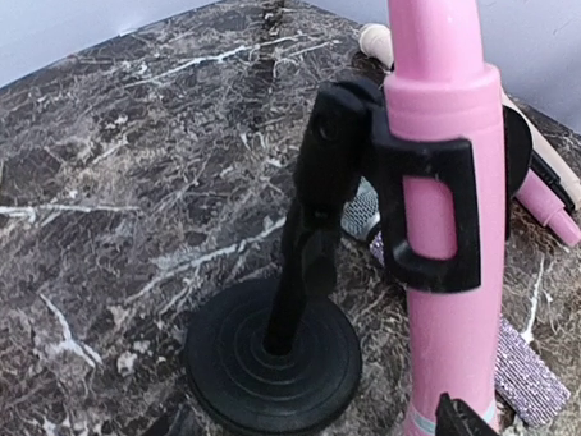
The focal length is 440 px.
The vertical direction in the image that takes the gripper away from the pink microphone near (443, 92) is down.
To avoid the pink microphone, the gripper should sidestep left.
